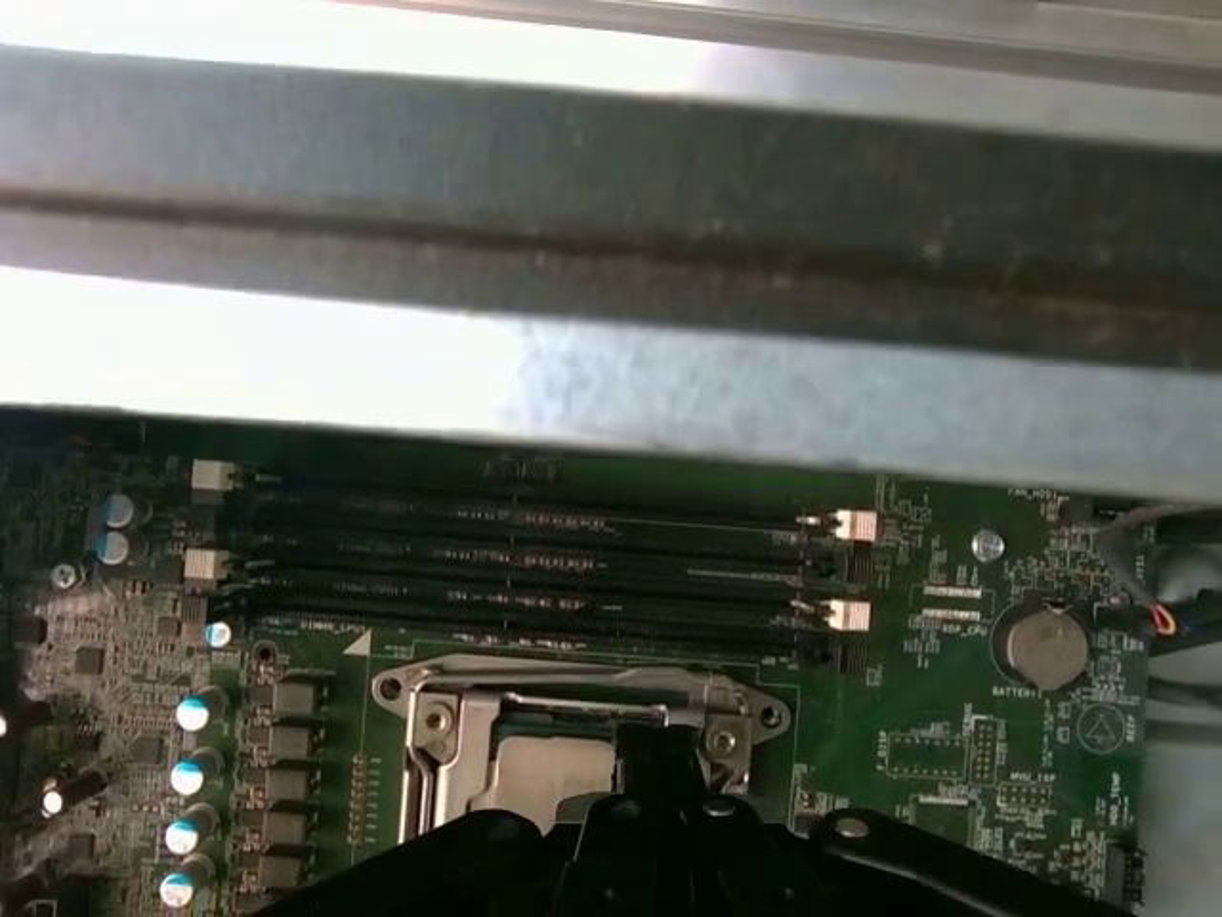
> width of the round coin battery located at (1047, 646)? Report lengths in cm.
About 2.4 cm.
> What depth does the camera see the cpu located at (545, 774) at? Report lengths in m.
The depth is 0.179 m.
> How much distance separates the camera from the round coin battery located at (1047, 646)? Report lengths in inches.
Looks like 7.2 in.
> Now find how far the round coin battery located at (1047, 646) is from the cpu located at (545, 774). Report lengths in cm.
Straight line: 12.6 cm.
